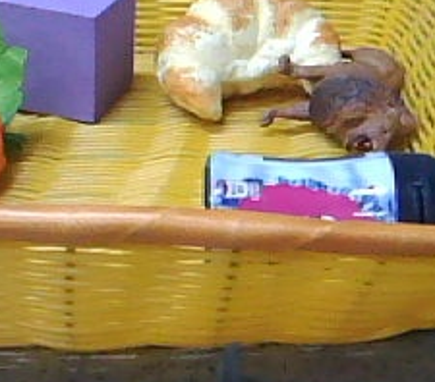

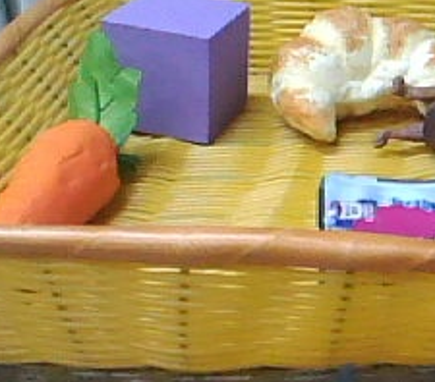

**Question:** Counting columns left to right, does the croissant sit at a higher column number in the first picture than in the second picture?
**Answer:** no

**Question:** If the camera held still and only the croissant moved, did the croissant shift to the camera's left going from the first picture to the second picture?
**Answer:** no

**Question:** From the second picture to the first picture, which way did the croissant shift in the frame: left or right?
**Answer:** left

